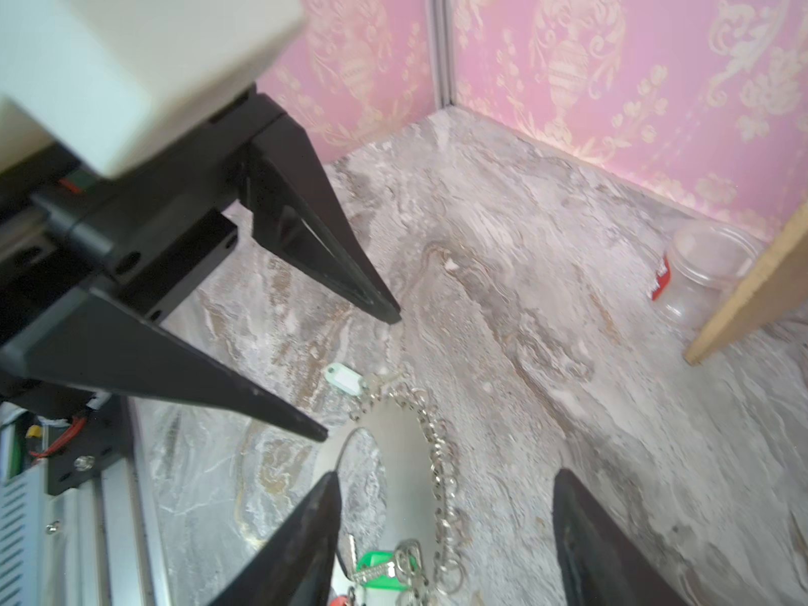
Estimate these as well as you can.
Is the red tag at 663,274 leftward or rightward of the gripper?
right
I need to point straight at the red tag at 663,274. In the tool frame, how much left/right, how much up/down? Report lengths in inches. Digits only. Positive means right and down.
(9.5, 2.4)
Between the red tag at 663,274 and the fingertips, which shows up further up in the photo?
the red tag at 663,274
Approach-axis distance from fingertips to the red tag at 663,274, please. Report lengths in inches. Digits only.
10.9
